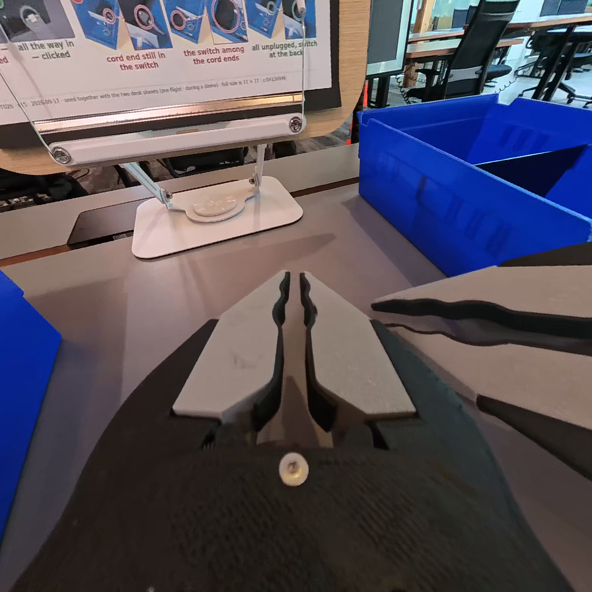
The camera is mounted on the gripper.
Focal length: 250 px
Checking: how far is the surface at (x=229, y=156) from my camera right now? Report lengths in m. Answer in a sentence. The depth of the surface at (x=229, y=156) is 1.635 m.
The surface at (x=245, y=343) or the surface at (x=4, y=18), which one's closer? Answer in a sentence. Between the surface at (x=4, y=18) and the surface at (x=245, y=343), the one closer to the camera is the surface at (x=245, y=343).
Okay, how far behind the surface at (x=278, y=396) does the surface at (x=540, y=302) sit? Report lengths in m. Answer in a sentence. Along the optical axis, the surface at (x=540, y=302) is offset behind the surface at (x=278, y=396) by 0.024 m.
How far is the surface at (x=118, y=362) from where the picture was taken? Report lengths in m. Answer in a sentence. In this image, the depth of the surface at (x=118, y=362) is roughly 0.205 m.
